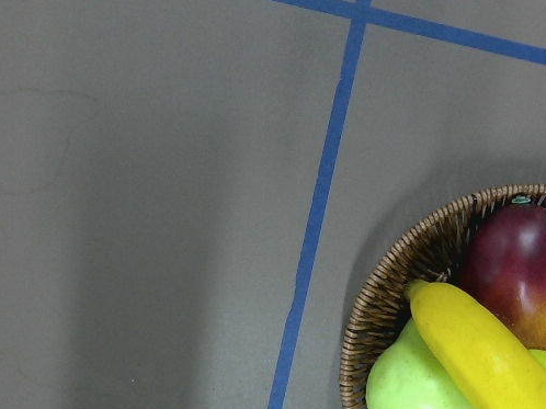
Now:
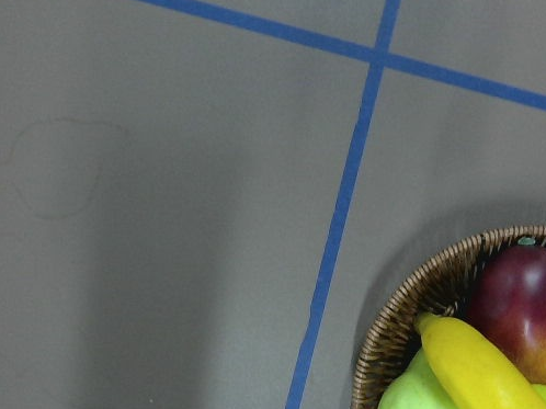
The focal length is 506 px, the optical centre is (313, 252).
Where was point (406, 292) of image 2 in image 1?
[394, 258]
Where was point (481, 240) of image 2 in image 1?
[473, 201]
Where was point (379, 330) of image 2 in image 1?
[367, 299]
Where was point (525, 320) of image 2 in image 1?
[521, 283]
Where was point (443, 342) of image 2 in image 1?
[433, 308]
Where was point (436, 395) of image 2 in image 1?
[428, 364]
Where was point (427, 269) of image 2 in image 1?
[415, 233]
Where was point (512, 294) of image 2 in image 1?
[506, 256]
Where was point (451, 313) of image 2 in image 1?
[443, 279]
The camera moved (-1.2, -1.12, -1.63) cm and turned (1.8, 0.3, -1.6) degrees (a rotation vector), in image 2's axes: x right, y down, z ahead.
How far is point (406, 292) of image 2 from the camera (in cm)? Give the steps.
Same point in image 1: (394, 258)
Lens distortion: small
With the camera's turn undone = (394, 258) rotated by (-1.8, -0.3, 1.6) degrees = (391, 276)
Parallax in y = 276 - 292 = -16 px
Pixels from centre = 276 - 252 = 24 px
Depth = (focal length * move down - pixels from centre * move ahead) / parallax = (506 * (-1.12) - 24 * (-1.63)) / (-16) = (-566.72 - (-39.12)) / (-16) = -527.6 / (-16) = 33.0 cm
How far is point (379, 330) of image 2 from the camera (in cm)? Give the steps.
Same point in image 1: (367, 299)
Lens distortion: small
With the camera's turn undone = (367, 299) rotated by (-1.8, -0.3, 1.6) degrees = (363, 317)
Parallax in x = 363 - 379 = -16 px
Pixels from centre = 363 - 313 = 50 px
Depth = (focal length * move right - pixels from centre * move ahead) / parallax = (506 * (-1.2) - 50 * (-1.63)) / (-16) = (-607.2 - (-81.5)) / (-16) = -525.7 / (-16) = 32.9 cm
